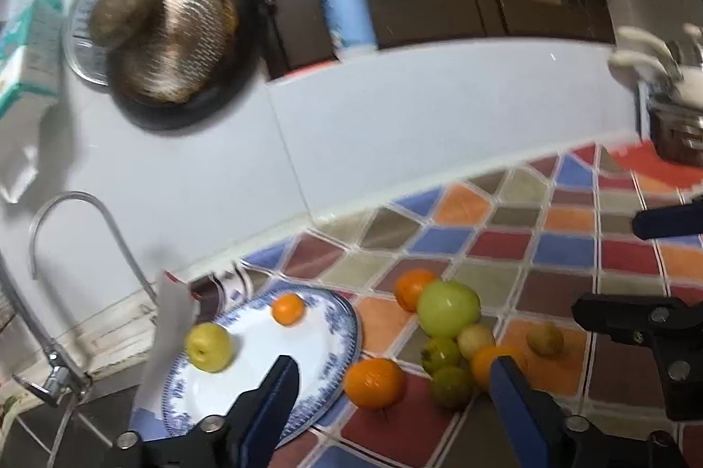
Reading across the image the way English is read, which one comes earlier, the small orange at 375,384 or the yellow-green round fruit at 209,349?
the yellow-green round fruit
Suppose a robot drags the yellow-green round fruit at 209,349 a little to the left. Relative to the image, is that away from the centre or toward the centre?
away from the centre
